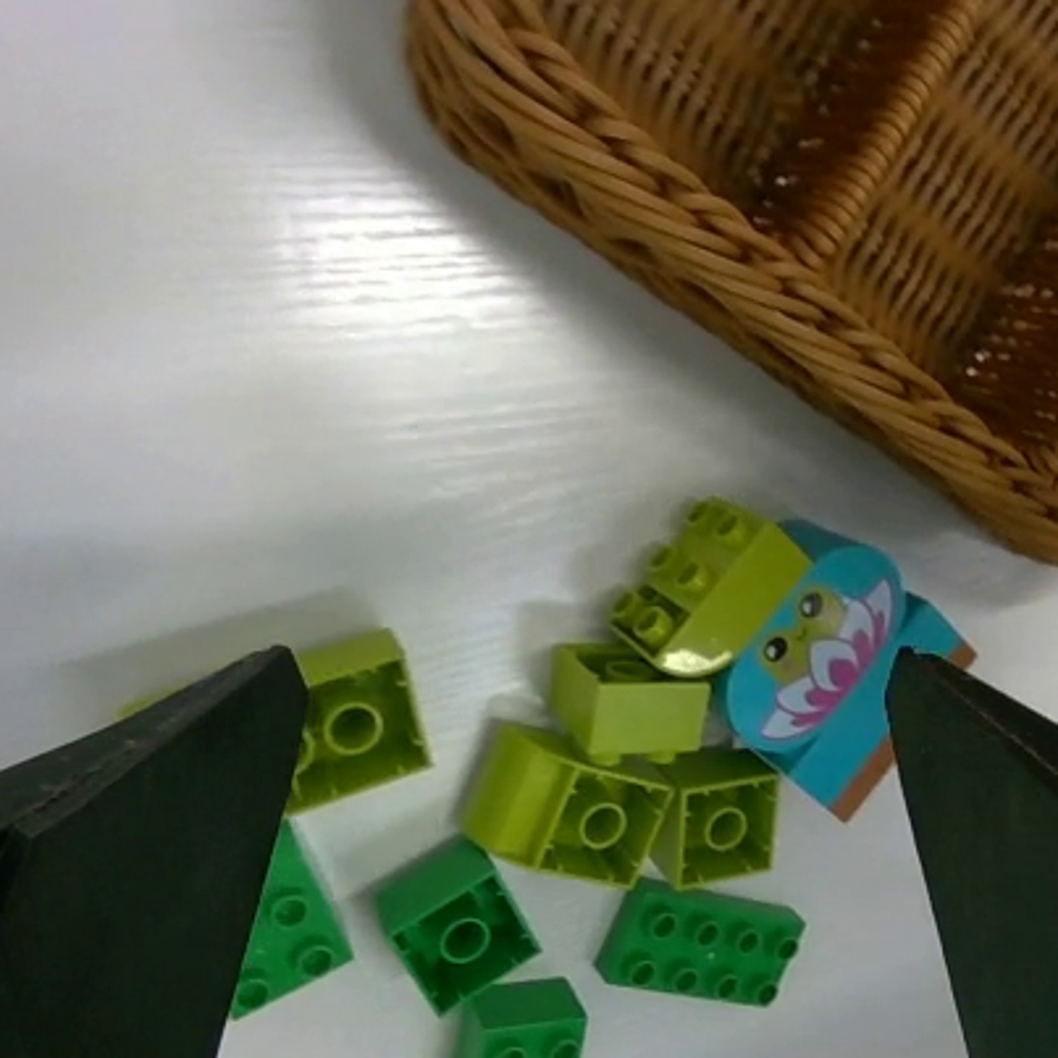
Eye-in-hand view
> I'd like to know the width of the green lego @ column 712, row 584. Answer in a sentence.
The span of the green lego @ column 712, row 584 from edge to edge is 46 millimetres.
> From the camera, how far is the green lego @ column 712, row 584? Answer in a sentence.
The distance from the camera to the green lego @ column 712, row 584 is 263 millimetres.
